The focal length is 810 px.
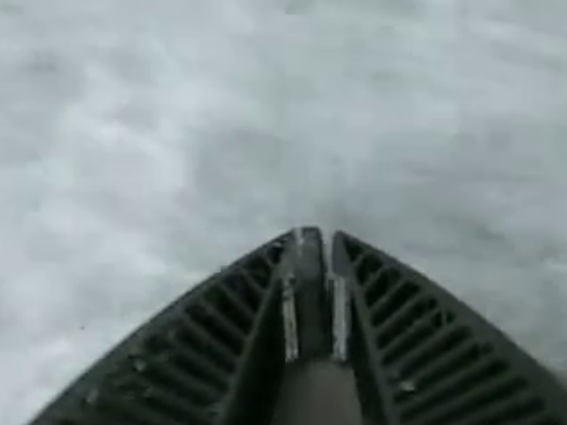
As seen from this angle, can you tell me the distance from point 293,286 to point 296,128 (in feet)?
0.091

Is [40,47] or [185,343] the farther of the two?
[40,47]

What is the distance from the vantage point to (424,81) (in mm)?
129

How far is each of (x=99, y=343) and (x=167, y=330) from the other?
0.038m

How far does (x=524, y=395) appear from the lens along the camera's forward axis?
9.0cm

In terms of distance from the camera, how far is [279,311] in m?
0.115

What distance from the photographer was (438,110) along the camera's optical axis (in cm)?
13.0

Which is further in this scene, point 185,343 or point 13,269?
point 13,269

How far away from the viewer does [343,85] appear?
0.130 metres

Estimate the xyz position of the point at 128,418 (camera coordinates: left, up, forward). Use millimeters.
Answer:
(16, -22, 92)

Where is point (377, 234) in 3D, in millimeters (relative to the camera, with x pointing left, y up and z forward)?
(-15, -4, 134)

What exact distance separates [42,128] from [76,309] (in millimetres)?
30

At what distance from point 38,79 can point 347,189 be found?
5.2 centimetres

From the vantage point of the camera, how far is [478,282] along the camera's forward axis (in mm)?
134

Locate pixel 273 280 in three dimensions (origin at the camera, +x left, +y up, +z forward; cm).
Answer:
(0.1, -0.9, 11.4)

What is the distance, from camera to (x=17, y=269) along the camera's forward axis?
5.42 inches

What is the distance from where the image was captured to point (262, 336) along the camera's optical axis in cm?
10.8

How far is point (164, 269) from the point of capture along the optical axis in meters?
0.137
